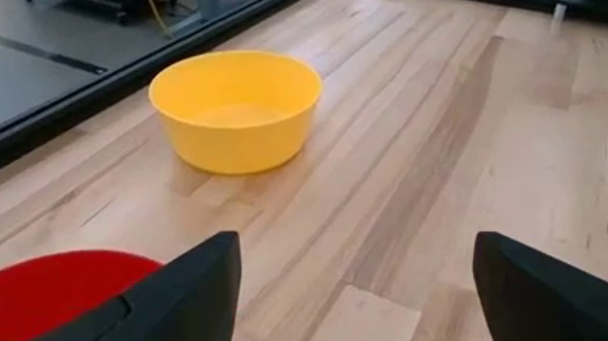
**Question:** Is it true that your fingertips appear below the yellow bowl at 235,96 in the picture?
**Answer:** Yes

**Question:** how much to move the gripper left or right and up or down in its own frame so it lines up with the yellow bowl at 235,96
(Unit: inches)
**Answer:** Left 3.0 in, down 1.2 in

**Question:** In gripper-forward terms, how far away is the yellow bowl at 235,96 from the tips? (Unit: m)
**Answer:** 0.319 m

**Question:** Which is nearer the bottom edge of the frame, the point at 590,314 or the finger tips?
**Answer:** The point at 590,314

